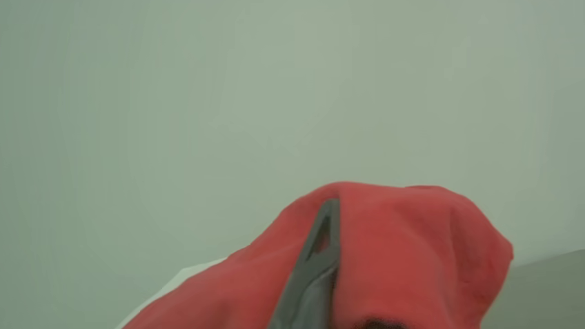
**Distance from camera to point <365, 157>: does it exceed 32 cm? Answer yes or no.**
yes

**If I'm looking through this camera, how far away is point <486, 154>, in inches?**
Depth: 32.7 in.

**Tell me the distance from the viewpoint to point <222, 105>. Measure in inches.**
Estimated at 23.1 in.

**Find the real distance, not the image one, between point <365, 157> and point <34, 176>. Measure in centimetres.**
The distance is about 55.0 cm.

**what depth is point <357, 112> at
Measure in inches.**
Around 27.1 in.

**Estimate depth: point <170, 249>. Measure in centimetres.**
Around 56.8 cm.

